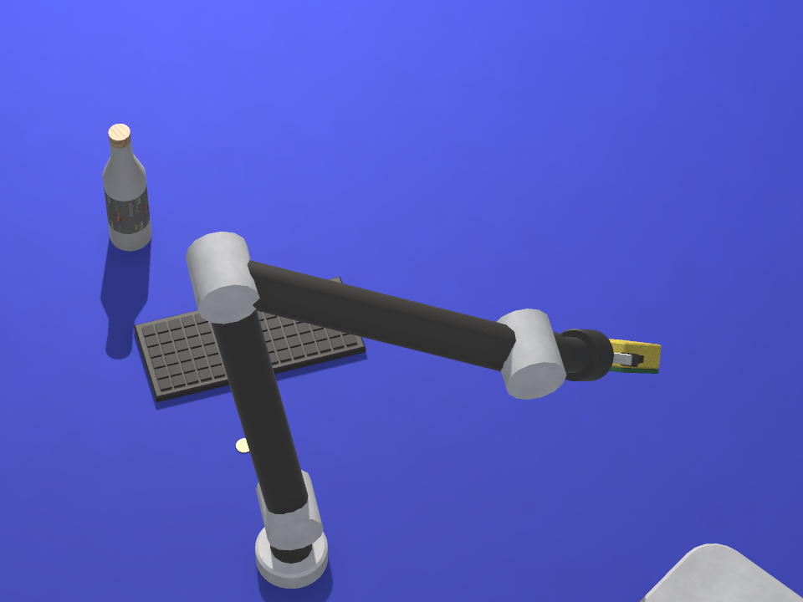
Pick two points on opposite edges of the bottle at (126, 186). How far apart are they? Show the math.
Actual size: about 5.8 cm
Edge pixels: (104, 189), (145, 185)
Size in the image = sqrt((145 - 104)^2 + (189 - 185)^2) = 41 px
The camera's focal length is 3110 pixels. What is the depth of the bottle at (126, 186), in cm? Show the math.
Distance from the camera = focal length * actual size / size in the image = 3110 * 5.8 / 41 = 440.0 cm
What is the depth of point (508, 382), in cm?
363.0
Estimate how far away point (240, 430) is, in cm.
426.5
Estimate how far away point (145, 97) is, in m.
4.619
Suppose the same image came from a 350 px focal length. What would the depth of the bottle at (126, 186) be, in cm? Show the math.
Distance from the camera = focal length * actual size / size in the image = 350 * 5.8 / 41 = 49.5 cm
